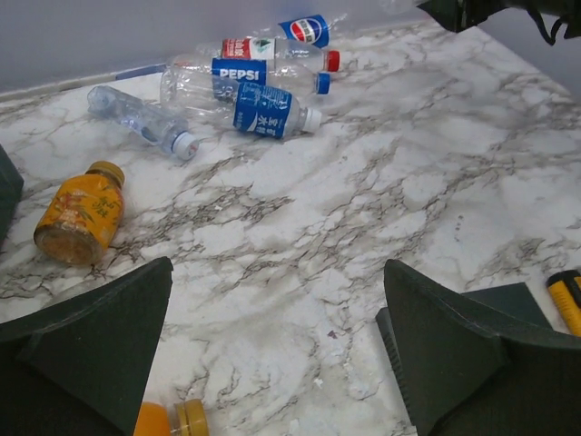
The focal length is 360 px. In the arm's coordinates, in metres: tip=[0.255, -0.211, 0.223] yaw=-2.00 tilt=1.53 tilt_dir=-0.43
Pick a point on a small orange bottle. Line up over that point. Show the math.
Small orange bottle: pixel (75, 231)
Spot straight below the gripper: (269, 387)
Gap right in the image ≈ -0.187 m
Gap up in the image ≈ 0.117 m
Image right, in the arm's axes = (cos(yaw), sin(yaw)) = (cos(-2.00), sin(-2.00)) = (-0.416, -0.909)
Image up, in the arm's axes = (-sin(yaw), cos(yaw)) = (0.909, -0.416)
Move = gap right * image right + gap up * image up = -0.187 * (-0.416, -0.909) + 0.117 * (0.909, -0.416) = (0.184, 0.121) m
Goal = tip + move = (0.255, -0.211) + (0.184, 0.121) = (0.439, -0.090) m
Length of the move = sqrt(0.184^2 + 0.121^2) = 0.220 m
Lined up to begin with (within 0.02 m)? 0.220 >= 0.02, so no
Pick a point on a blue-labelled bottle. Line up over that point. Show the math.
Blue-labelled bottle: pixel (162, 127)
Spot straight below the gripper: (269, 387)
Gap right in the image ≈ -0.147 m
Gap up in the image ≈ 0.286 m
Image right, in the arm's axes = (cos(yaw), sin(yaw)) = (cos(-2.00), sin(-2.00)) = (-0.416, -0.909)
Image up, in the arm's axes = (-sin(yaw), cos(yaw)) = (0.909, -0.416)
Move = gap right * image right + gap up * image up = -0.147 * (-0.416, -0.909) + 0.286 * (0.909, -0.416) = (0.321, 0.015) m
Goal = tip + move = (0.255, -0.211) + (0.321, 0.015) = (0.576, -0.196) m
Length of the move = sqrt(0.321^2 + 0.015^2) = 0.321 m
Lined up to begin with (within 0.02 m)? 0.321 >= 0.02, so no
